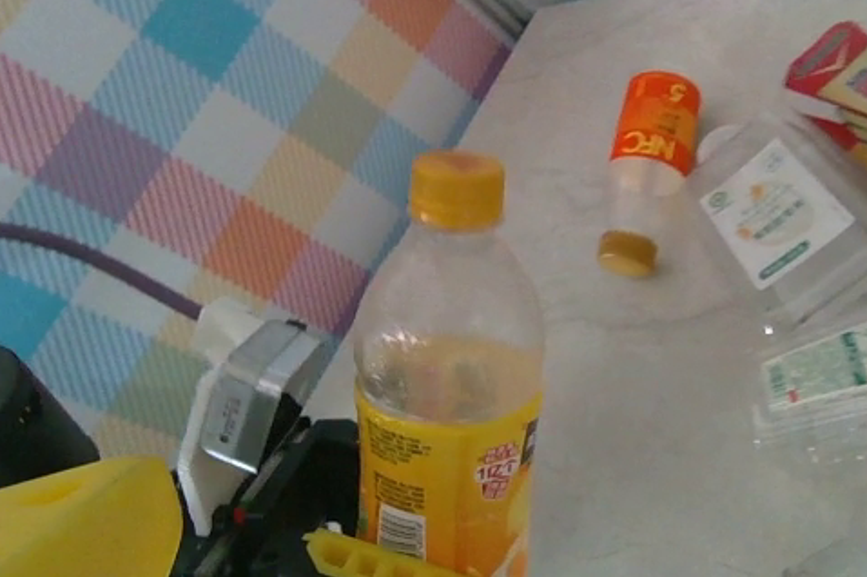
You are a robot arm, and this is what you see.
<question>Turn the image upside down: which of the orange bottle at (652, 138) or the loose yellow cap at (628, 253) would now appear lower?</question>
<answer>the orange bottle</answer>
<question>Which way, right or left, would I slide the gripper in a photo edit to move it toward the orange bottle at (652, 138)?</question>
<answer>right</answer>
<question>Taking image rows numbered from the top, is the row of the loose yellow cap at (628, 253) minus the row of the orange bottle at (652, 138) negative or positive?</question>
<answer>positive</answer>
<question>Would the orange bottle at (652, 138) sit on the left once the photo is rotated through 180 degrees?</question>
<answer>yes</answer>
